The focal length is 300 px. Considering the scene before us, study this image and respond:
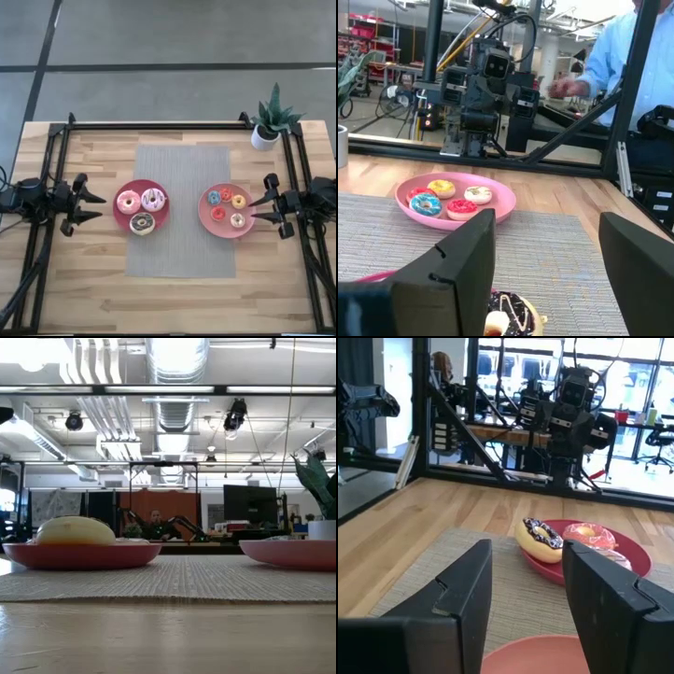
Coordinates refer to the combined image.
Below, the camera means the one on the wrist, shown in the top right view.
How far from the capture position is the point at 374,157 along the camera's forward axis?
28.54 inches

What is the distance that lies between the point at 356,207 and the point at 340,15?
4.30 m

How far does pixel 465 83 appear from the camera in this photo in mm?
582

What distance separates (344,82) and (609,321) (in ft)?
2.06

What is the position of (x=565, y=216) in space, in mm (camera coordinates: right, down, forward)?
(114, 94, 571)

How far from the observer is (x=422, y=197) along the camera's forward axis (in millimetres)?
494

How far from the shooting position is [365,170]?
2.128ft

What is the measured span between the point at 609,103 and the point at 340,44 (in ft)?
13.23

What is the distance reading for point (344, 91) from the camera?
63.2 cm

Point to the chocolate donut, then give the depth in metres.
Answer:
(512, 316), 0.238 metres

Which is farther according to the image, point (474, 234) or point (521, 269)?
point (521, 269)

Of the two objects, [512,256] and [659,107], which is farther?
[659,107]

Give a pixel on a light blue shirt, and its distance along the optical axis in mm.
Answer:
(662,64), 864 mm

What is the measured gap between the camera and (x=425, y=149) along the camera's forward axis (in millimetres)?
787

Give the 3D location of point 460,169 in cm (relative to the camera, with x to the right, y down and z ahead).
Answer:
(-10.5, 0.4, 72.2)

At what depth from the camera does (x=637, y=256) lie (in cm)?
7.3

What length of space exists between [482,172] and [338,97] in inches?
13.20

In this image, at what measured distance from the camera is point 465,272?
0.07 meters

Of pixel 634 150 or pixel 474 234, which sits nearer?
pixel 474 234
